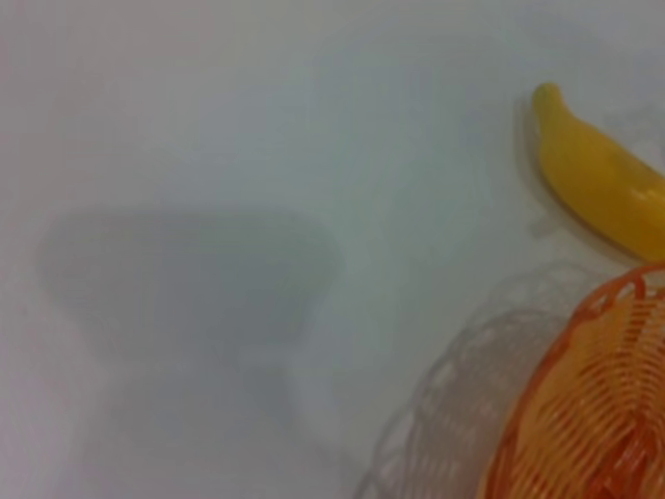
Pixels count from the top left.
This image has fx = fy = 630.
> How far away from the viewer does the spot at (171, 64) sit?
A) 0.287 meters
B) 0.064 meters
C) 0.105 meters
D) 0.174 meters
A)
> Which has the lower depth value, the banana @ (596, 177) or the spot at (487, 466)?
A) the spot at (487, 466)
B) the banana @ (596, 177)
A)
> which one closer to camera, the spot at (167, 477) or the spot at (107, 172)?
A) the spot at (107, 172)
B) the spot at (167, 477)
B)
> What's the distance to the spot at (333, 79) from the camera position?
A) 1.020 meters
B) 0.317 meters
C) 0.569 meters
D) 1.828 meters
B)
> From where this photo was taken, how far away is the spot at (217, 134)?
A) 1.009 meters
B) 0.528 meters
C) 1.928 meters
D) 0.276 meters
D)
